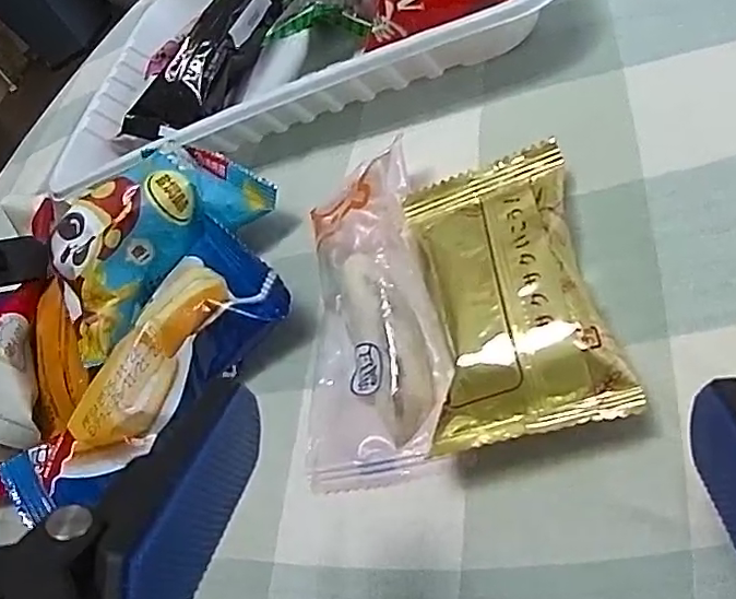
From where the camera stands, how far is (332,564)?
16.9cm

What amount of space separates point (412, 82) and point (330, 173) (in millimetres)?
51

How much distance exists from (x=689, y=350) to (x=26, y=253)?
256 millimetres

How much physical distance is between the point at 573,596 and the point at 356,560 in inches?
2.25

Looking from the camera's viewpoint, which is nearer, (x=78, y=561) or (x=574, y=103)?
(x=78, y=561)

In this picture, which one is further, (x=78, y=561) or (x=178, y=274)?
(x=178, y=274)

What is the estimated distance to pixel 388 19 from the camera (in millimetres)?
253

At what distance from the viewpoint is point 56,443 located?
21.0 cm

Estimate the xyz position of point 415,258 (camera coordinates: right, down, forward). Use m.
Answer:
(0.014, -0.012, 0.201)

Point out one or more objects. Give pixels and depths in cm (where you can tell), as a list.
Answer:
- clear sleeve (377, 326)
- gold foil packet (524, 305): 16.4 cm

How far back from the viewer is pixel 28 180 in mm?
434

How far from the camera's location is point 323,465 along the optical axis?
0.187 meters

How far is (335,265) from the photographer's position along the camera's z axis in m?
0.219

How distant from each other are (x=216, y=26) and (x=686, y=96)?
23.5 centimetres

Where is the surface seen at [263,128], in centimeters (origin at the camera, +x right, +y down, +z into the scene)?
(-4.5, -7.0, 27.3)

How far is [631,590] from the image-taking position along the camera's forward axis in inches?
5.06

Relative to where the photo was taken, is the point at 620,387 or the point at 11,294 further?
the point at 11,294

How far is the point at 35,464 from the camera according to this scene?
0.214 meters
